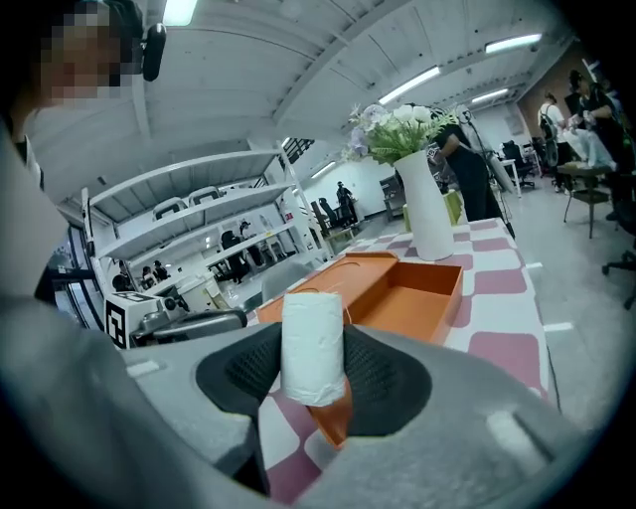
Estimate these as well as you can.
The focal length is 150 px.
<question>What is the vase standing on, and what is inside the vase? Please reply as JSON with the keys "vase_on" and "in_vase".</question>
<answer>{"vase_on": "table with a checkered cloth", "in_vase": "flowers"}</answer>
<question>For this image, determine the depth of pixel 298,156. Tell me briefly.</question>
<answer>Somewhere near 14.6 ft.</answer>
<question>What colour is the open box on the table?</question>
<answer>Orange</answer>
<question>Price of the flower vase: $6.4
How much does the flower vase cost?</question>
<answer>$6.4</answer>
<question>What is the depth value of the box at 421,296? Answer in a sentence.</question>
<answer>It's roughly 0.7 ft from the lens.</answer>
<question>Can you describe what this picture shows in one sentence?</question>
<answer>A gripper holds a white cylindrical roll over a table with a checkered cloth, an open box and a vase of flowers, in a large workshop-like room with shelves and people in the background.</answer>
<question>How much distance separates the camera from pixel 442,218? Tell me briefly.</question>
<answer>About 0.9 ft.</answer>
